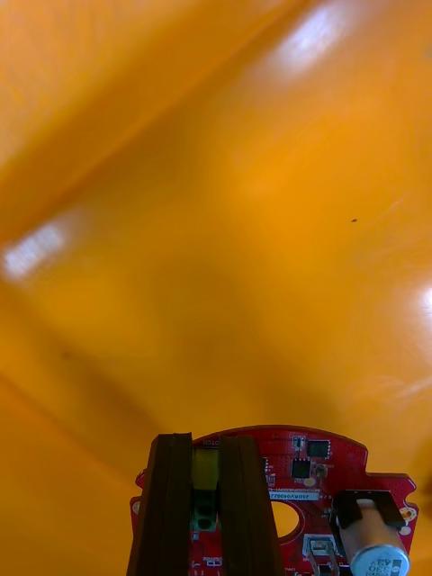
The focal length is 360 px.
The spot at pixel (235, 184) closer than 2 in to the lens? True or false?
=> false
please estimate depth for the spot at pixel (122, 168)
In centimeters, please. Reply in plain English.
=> In camera coordinates, the spot at pixel (122, 168) has a depth of 11.8 cm.
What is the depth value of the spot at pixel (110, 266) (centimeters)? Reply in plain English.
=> From the viewpoint of this photo, the spot at pixel (110, 266) is 13.5 cm away.
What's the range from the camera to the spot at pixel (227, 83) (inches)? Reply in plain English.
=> The camera sees the spot at pixel (227, 83) at a depth of 4.1 in.
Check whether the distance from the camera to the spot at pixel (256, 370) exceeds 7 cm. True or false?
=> true
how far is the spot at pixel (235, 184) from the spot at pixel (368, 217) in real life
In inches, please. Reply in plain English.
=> Taking depth into account, the spot at pixel (368, 217) and the spot at pixel (235, 184) are 1.9 in apart.
